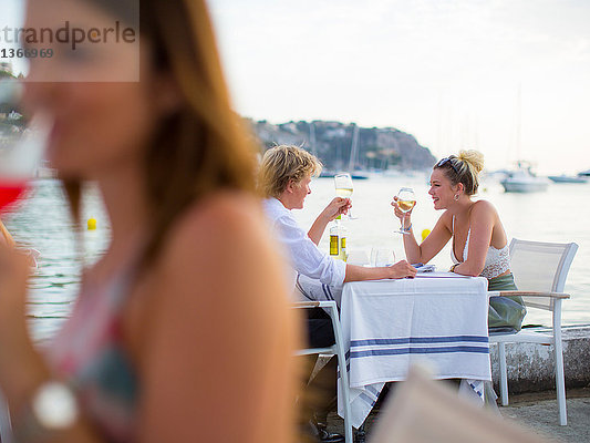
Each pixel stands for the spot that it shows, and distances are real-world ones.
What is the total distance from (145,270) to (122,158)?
0.37 feet

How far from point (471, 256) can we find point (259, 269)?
3.26 metres

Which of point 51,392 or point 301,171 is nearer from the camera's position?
point 51,392

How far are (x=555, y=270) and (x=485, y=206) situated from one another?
557 millimetres

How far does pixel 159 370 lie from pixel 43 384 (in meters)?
0.11

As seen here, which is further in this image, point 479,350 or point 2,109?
point 479,350

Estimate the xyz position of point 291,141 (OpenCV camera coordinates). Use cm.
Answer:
(-2, -42, 353)

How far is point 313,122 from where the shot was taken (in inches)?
1295

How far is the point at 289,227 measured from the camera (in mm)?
3206

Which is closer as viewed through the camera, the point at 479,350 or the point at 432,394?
the point at 432,394

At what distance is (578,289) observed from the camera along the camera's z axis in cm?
1106

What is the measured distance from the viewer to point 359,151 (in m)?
40.6

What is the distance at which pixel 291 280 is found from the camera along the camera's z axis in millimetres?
3292

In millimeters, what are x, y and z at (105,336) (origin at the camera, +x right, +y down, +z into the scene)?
(-157, 95, 559)

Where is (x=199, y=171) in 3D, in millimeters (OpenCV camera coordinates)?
(-86, -46, 607)

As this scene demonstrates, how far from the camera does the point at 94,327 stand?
0.58 meters

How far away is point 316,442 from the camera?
305 cm

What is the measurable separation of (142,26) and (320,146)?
33722 mm

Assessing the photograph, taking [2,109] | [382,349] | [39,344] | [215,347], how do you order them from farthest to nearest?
[382,349] > [2,109] > [39,344] > [215,347]

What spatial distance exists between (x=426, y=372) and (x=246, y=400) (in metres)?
0.33

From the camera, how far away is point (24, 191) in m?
0.71

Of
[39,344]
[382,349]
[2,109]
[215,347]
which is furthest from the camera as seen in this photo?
[382,349]

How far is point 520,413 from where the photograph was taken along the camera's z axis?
3.69 meters
